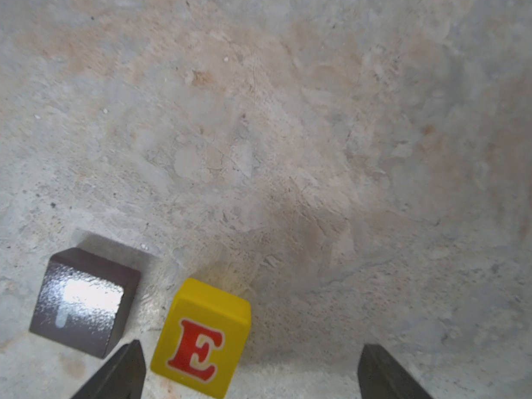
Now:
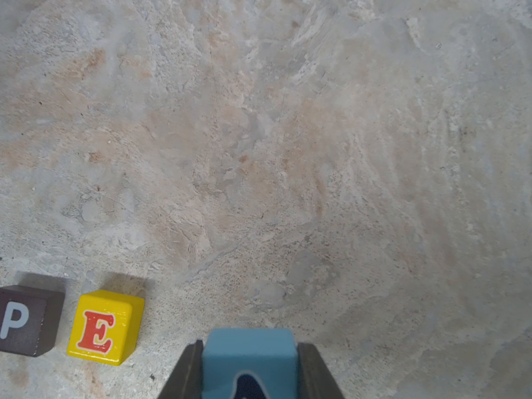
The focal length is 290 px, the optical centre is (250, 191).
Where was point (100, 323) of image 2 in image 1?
[203, 340]
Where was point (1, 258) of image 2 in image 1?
[54, 205]
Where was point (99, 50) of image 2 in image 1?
out of view
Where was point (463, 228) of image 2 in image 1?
out of view
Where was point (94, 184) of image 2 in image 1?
[196, 122]
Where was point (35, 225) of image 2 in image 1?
[105, 166]
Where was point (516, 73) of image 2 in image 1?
out of view
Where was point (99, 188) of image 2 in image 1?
[203, 131]
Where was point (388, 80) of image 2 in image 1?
out of view
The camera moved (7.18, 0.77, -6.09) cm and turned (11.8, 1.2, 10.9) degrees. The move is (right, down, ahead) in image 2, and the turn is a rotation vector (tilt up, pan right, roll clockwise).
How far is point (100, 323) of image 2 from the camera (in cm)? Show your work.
Same point in image 1: (203, 340)
Lens distortion: small, but non-square pixels can throw off triangulation
Depth by eye: about 15.2 cm
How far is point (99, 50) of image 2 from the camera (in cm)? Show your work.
Same point in image 1: out of view, so can't triangulate
Depth by eye: about 19.8 cm
